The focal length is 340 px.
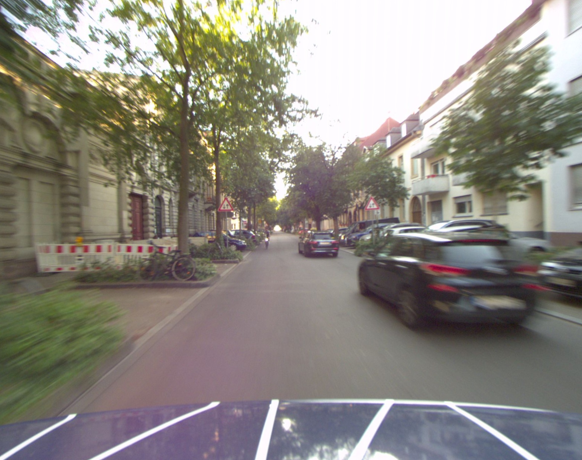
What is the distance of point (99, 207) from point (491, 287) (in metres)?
16.3

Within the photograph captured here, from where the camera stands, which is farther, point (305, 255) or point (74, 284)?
point (305, 255)

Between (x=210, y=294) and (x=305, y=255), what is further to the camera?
(x=305, y=255)

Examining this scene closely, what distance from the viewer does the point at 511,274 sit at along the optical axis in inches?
163

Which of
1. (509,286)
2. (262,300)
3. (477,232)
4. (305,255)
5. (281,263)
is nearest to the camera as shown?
(509,286)

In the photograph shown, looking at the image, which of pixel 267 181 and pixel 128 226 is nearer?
pixel 128 226

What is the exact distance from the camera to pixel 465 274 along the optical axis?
4.30m

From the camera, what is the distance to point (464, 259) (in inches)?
175

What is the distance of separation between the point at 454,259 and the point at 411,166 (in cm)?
2607

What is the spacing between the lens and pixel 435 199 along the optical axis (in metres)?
24.6

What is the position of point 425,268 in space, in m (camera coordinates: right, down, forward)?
(1.86, 0.54, 4.83)

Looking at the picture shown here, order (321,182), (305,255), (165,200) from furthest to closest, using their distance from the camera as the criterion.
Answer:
(321,182)
(165,200)
(305,255)

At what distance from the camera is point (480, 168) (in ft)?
29.5

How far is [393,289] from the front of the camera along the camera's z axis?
224 inches

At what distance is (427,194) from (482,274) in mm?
21815

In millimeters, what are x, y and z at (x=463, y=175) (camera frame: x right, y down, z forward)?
(4420, -1413, 8976)

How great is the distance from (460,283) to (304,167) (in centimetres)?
2674

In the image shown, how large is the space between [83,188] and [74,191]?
1.85ft

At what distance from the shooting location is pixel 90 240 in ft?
46.4

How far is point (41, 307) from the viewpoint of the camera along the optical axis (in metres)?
3.94

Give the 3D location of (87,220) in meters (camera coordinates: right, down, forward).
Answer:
(-8.87, -0.42, 14.20)

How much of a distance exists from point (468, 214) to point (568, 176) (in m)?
7.21

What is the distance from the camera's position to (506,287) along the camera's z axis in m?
4.06
